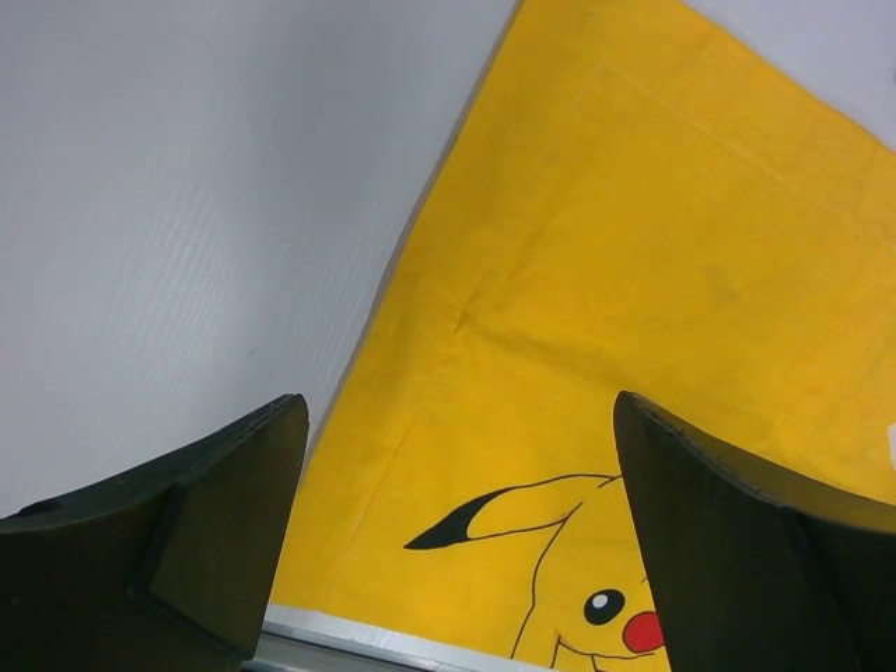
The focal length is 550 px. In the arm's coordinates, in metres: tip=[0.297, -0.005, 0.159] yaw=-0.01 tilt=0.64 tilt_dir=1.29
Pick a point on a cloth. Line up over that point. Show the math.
Cloth: at (651, 220)
Where the gripper would land: (408, 306)
Gap right in the image ≈ 0.132 m
Gap up in the image ≈ 0.041 m
Image right, in the arm's axes = (cos(yaw), sin(yaw)) = (cos(-0.01), sin(-0.01)) = (1.000, -0.010)
Image up, in the arm's axes = (-sin(yaw), cos(yaw)) = (0.010, 1.000)
Move = gap right × image right + gap up × image up = 0.132 × (1.000, -0.010) + 0.041 × (0.010, 1.000) = (0.132, 0.040) m
Target = tip + move = (0.297, -0.005) + (0.132, 0.040) = (0.429, 0.035) m
Distance to move = √(0.132² + 0.040²) = 0.138 m
Lined up before moving (within 0.02 m)? 0.138 ≥ 0.02, so no
